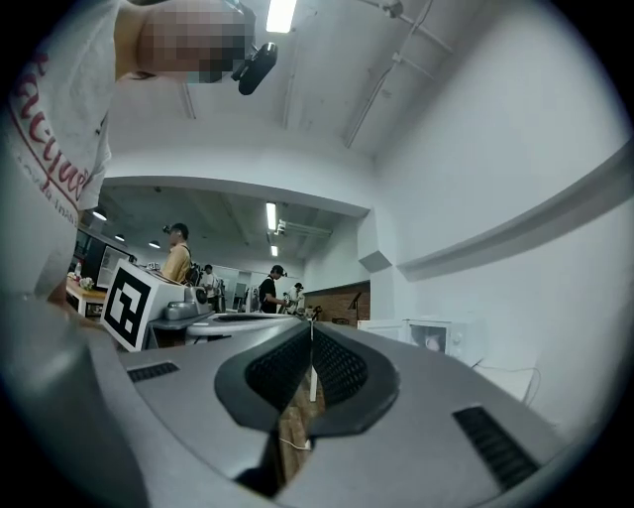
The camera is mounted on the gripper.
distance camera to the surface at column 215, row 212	13.6 feet
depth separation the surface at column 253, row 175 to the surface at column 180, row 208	8.2 feet
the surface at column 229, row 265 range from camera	17.1 feet
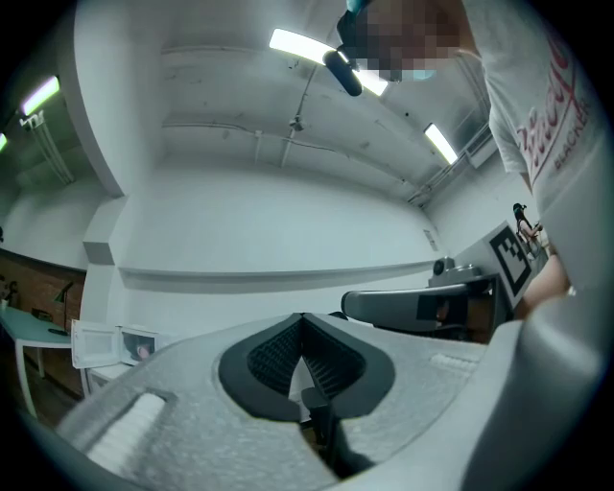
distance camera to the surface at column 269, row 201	5.2 feet
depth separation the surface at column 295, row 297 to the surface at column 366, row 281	1.2 feet
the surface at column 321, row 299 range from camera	4.6 feet
